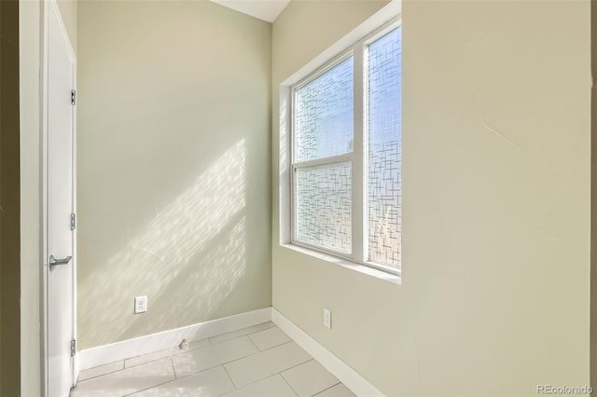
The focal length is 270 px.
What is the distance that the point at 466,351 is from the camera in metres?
1.08

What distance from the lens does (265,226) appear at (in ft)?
8.46

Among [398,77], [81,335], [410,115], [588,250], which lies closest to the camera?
[588,250]

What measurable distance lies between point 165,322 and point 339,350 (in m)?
1.35

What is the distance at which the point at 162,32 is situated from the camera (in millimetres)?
2102

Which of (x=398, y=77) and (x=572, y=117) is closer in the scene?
(x=572, y=117)

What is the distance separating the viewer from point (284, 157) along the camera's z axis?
2492mm

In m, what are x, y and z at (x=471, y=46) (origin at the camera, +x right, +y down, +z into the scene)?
(0.67, -0.59, 1.05)

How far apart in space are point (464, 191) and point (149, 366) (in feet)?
7.25

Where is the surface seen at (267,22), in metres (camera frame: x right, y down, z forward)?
(-0.29, -1.66, 2.57)

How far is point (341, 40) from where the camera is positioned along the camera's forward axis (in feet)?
5.76

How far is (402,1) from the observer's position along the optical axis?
1311mm

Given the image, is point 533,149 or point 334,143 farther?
point 334,143

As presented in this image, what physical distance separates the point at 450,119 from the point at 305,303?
161 centimetres

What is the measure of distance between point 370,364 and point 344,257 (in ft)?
2.09

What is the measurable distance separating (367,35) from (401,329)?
1.70 m

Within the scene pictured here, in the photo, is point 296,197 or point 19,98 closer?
point 19,98

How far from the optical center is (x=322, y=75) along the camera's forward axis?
2168mm

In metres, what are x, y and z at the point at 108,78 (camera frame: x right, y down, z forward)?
(-1.33, -0.84, 1.91)

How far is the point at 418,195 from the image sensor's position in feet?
4.12

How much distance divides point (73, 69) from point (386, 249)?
2.21 meters

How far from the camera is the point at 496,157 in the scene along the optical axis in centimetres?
98

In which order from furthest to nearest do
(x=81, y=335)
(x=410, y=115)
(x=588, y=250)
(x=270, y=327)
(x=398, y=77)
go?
(x=270, y=327)
(x=81, y=335)
(x=398, y=77)
(x=410, y=115)
(x=588, y=250)
